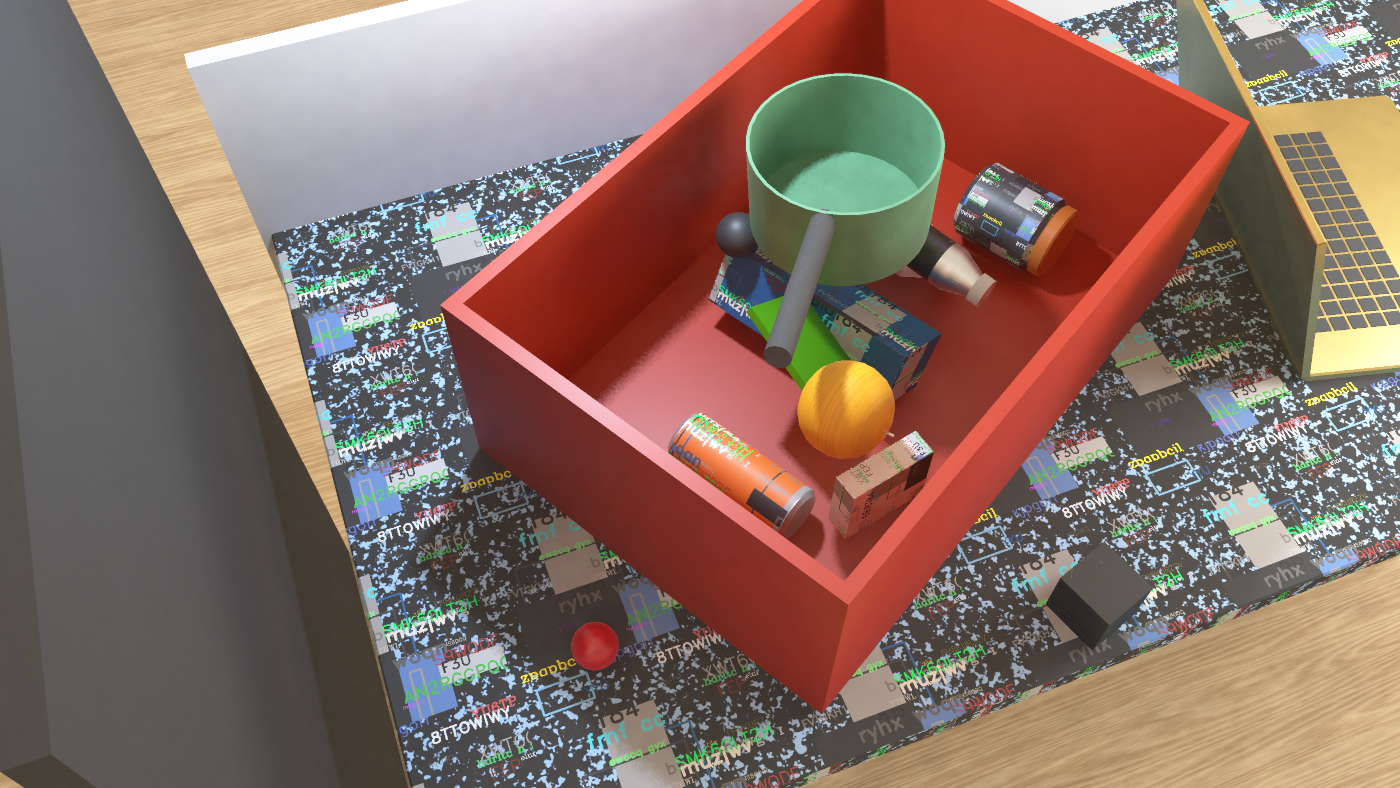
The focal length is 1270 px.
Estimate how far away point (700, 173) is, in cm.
120.9
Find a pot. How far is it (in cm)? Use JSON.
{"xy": [839, 169], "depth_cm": 119.5}
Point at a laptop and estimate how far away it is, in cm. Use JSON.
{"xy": [1280, 225], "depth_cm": 114.0}
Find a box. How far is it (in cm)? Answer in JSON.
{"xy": [880, 484], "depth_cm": 108.3}
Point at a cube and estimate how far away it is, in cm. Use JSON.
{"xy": [1098, 595], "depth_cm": 105.1}
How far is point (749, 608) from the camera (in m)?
0.998
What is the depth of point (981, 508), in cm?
112.8
